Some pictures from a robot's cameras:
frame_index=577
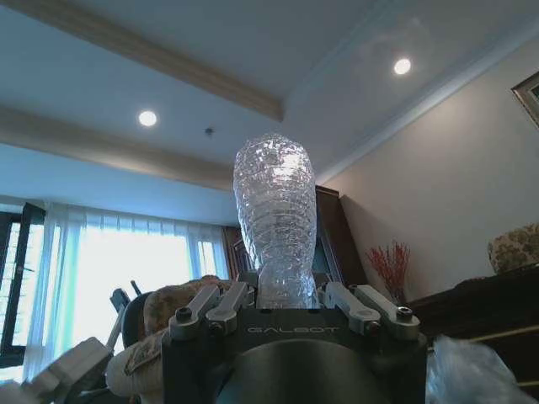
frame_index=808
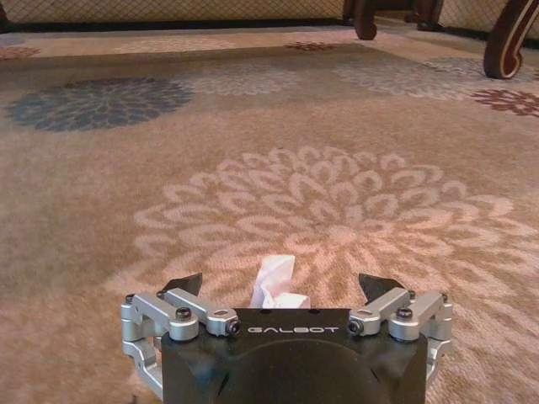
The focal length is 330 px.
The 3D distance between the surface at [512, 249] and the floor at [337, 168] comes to 0.23m.
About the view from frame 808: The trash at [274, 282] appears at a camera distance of 0.24m.
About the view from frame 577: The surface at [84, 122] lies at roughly 2.80m from the camera.
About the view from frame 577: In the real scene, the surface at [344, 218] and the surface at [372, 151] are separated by 0.78m, point to point.
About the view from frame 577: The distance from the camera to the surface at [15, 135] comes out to 2.56m.
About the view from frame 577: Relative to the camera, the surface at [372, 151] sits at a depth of 3.56m.
